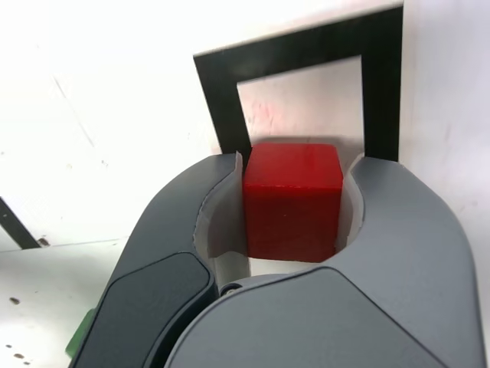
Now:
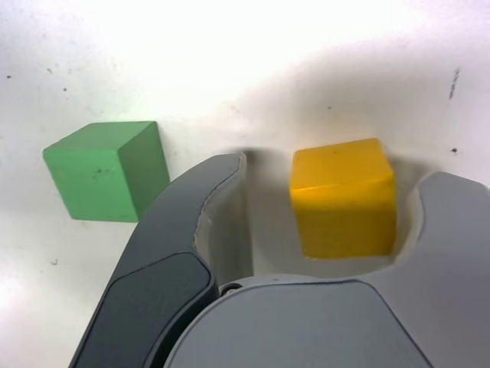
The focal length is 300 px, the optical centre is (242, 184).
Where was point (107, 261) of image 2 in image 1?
out of view
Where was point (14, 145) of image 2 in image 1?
[42, 319]
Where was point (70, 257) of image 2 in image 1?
out of view
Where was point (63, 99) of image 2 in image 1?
[70, 300]
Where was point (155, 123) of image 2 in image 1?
hidden
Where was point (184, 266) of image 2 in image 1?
on the gripper
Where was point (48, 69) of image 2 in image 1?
[60, 289]
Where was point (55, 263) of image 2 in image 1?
out of view
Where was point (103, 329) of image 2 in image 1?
on the gripper
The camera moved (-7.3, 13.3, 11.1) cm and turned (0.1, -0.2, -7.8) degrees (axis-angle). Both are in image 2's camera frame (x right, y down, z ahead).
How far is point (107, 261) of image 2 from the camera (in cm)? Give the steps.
In image 1: out of view, so can't triangulate
Depth by eye ≈ 23.3 cm
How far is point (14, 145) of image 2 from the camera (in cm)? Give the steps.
In image 1: (42, 319)
Lens distortion: small
Corrected for the turn = (42, 319) rotated by (-0.1, 0.2, 7.8) degrees = (27, 291)
Disparity in y = 291 - 145 = 146 px
Pixels from centre = 291 - 184 = 107 px
Depth = (focal length · move down - pixels from centre · move ahead) / disparity = (300 · 13.3 - 107 · 11.1) / 146 = (3990 - 1187.7) / 146 = 2802.3 / 146 = 19.2 cm
